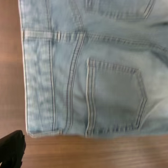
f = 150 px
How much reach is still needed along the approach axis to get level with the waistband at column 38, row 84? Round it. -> 15 cm
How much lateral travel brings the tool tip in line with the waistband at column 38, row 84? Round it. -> Left: 10 cm
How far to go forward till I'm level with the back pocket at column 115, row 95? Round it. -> 18 cm
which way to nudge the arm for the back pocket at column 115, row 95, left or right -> Right
